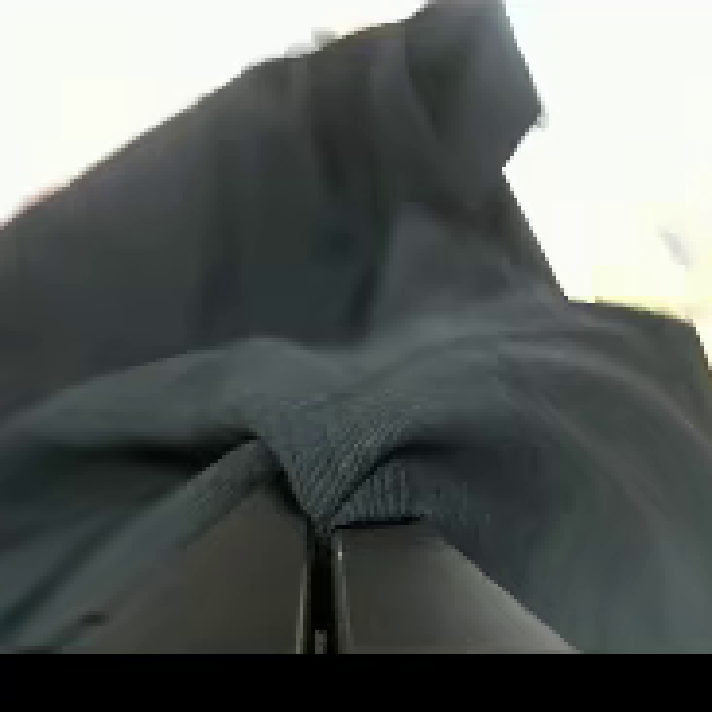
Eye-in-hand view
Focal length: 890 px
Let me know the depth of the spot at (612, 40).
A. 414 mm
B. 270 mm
A
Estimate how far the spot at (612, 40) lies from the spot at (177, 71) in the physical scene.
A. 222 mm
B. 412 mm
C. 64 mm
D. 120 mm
A
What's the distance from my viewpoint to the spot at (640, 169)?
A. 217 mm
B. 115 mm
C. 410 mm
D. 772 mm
C
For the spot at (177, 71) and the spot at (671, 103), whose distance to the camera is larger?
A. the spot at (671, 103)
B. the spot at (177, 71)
B
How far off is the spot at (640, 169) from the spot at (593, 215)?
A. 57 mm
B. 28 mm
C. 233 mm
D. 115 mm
B
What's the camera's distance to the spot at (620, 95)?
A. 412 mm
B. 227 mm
A
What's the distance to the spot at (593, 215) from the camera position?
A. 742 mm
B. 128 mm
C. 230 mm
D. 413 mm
D
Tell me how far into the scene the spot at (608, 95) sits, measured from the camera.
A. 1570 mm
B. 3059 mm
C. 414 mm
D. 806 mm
C
